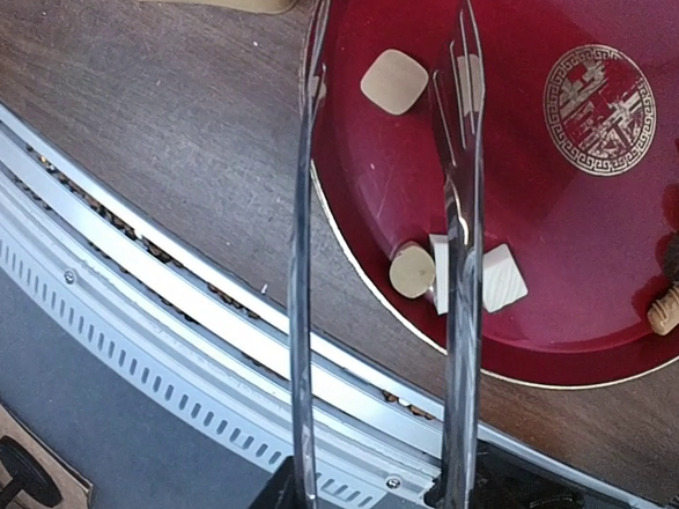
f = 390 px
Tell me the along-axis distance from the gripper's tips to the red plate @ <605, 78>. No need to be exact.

5 inches

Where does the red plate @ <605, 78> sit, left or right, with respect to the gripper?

right

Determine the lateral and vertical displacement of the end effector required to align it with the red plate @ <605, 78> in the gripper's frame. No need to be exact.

right by 5 inches / up by 4 inches

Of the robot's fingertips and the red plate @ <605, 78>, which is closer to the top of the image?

the red plate @ <605, 78>

